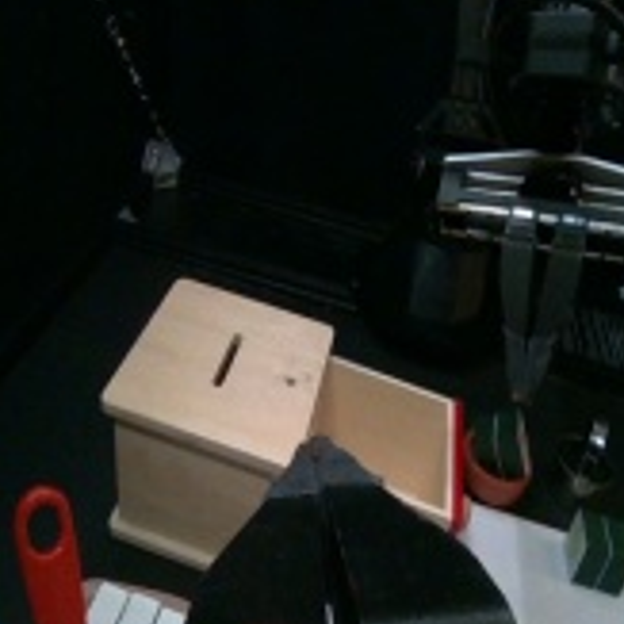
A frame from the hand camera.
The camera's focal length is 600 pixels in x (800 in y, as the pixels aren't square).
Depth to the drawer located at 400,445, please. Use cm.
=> 56.3 centimetres
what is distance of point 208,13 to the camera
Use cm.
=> 85.2 centimetres
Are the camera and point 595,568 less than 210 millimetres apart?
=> No
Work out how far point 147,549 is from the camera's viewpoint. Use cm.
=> 46.1 centimetres
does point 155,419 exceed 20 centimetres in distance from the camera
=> Yes
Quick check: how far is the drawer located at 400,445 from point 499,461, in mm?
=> 98 millimetres
